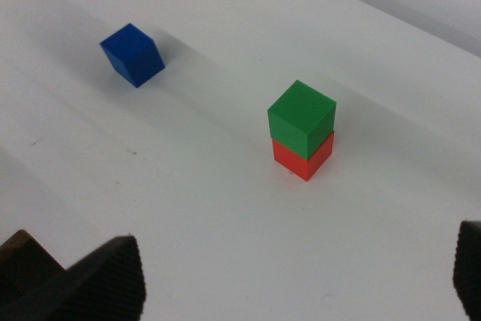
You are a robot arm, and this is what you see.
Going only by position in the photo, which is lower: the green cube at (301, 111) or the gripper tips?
the gripper tips
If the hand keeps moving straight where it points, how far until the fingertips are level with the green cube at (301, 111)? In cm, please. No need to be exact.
29
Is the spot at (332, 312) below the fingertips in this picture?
yes
